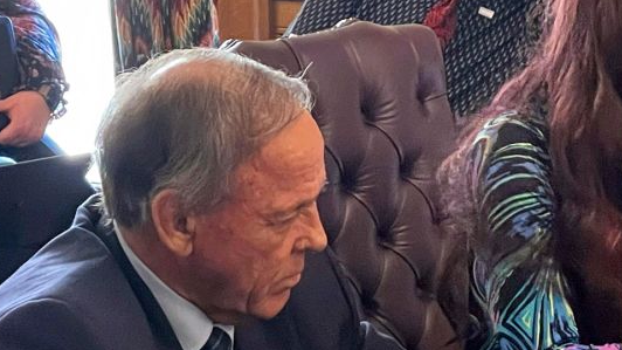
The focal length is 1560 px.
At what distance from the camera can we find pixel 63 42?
5.01 m

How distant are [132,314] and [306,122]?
10.1 inches

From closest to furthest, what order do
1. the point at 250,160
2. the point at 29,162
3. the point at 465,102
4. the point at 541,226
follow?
the point at 250,160 < the point at 541,226 < the point at 29,162 < the point at 465,102

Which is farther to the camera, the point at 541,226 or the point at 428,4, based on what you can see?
the point at 428,4

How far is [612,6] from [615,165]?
20 centimetres

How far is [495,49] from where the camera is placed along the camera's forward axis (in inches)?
137

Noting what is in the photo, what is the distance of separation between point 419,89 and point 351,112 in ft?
0.48

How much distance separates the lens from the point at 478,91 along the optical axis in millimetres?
3448

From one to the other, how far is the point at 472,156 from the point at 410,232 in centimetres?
18

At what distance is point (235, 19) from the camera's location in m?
4.85

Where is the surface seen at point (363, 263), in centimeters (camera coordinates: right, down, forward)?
(7, 12, 212)

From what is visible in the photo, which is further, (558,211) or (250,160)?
(558,211)

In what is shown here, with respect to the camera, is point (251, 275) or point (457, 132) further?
point (457, 132)

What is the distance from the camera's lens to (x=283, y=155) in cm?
152

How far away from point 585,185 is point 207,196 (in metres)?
0.68

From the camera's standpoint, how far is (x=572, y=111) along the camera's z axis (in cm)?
201

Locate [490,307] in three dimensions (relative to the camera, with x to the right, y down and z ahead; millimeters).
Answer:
(226, 167, 1957)

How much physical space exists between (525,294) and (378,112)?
38 cm

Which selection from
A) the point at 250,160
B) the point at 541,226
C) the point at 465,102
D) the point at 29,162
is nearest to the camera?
the point at 250,160

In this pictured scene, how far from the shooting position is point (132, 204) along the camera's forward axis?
151cm

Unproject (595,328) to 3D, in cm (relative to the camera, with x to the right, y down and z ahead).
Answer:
(36, 20, 198)

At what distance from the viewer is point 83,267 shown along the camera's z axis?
1489 millimetres

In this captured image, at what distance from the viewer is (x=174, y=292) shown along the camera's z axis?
1.54m
